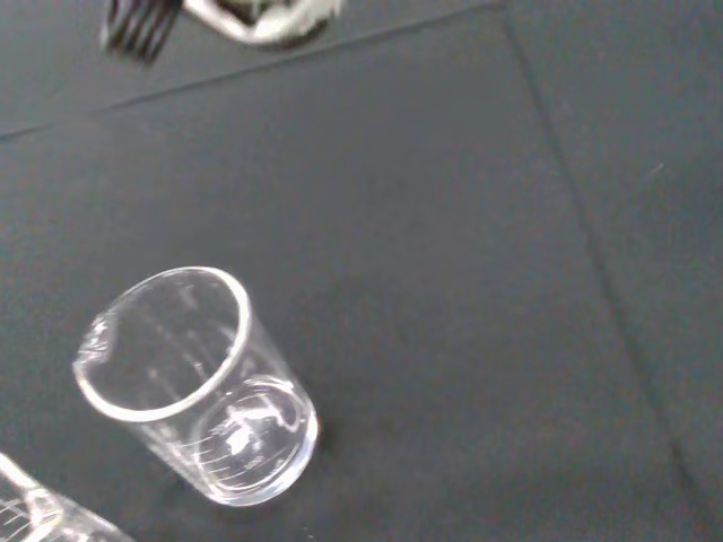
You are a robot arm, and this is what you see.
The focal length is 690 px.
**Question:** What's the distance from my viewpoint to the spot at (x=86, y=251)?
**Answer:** Maybe 45.1 centimetres.

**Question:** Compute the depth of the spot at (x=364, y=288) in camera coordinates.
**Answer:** Looks like 37.7 centimetres.

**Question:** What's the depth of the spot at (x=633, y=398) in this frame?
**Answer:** Estimated at 30.3 centimetres.

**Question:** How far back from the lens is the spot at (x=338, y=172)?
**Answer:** Maybe 44.1 centimetres.

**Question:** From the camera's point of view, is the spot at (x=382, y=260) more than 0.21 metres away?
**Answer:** Yes

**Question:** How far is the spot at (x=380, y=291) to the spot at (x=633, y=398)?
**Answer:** I'd say 13.6 centimetres.

